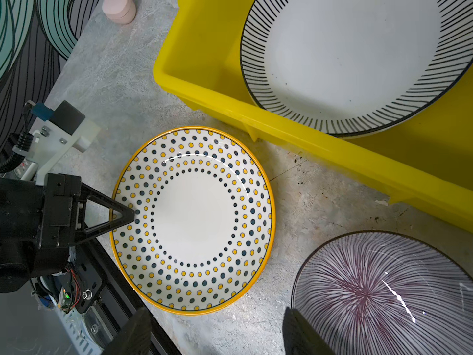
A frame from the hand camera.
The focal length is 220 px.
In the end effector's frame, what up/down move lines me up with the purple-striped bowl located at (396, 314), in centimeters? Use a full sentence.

The TCP, moving up or down in the tool frame to center on the purple-striped bowl located at (396, 314), needs to go 7.3 centimeters down.

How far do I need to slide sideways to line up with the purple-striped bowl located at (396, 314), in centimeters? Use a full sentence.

The TCP must translate sideways to align with the purple-striped bowl located at (396, 314), by 14.6 centimeters to the right.

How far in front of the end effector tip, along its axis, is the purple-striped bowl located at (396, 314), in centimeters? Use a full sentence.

The approach depth from the fingertips to the purple-striped bowl located at (396, 314) is about 5.5 centimeters.

